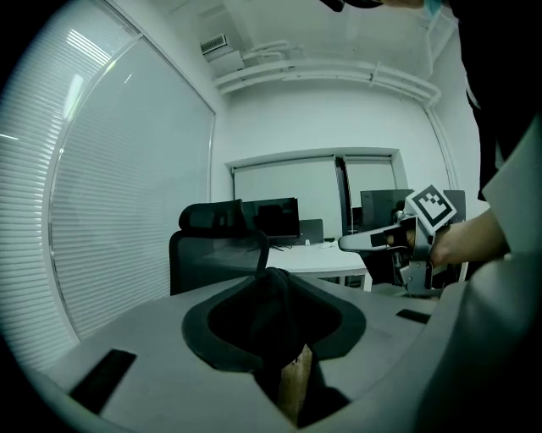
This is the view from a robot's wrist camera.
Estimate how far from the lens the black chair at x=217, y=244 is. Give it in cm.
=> 57.2 cm.
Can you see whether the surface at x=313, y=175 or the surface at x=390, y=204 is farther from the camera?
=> The surface at x=313, y=175.
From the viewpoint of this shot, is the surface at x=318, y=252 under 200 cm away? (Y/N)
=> Y.
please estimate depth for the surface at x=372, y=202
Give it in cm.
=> 101.7 cm.
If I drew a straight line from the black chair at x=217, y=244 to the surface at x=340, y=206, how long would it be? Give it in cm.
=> 145.8 cm.
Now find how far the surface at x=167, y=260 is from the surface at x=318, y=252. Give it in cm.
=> 117.0 cm.
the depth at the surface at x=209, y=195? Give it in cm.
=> 129.8 cm.
